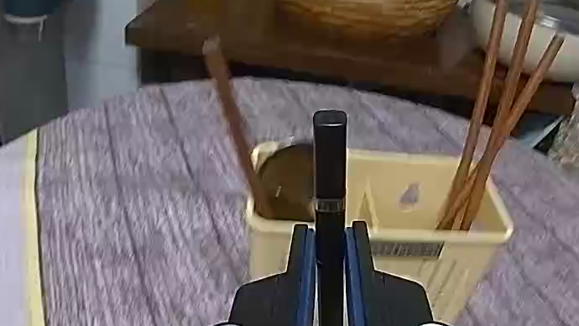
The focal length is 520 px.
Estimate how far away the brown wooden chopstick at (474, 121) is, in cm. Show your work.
Real size ~ 13.8 cm
Endpoints: (450, 212), (506, 1)
Size in the image = sqrt((506 - 450)**2 + (212 - 1)**2) = 218 px
Distance from the camera = focal length * real size / size in the image = 520 * 13.8 / 218 = 32.9 cm
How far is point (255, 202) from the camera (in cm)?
25.1
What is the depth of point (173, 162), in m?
0.517
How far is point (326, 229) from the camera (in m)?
0.118
